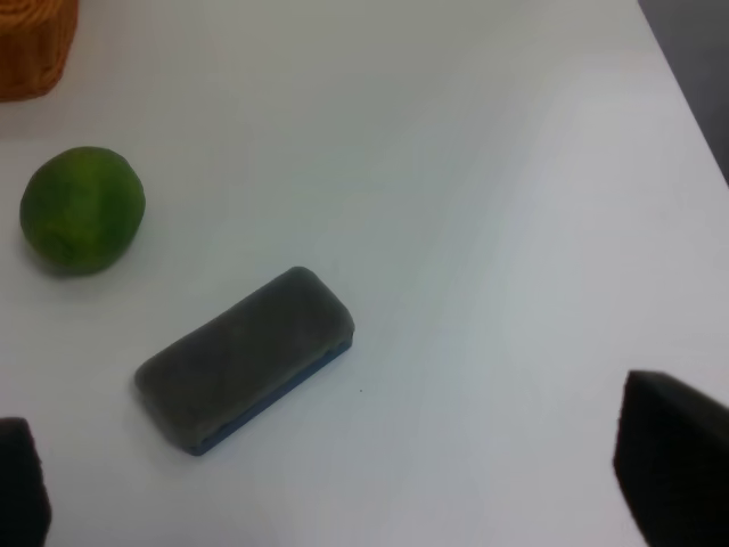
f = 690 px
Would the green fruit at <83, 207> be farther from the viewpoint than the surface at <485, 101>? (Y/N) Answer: N
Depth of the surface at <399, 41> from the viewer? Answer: 45.0 cm
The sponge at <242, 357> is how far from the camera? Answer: 29.3 cm
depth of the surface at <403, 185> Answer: 38.1 cm
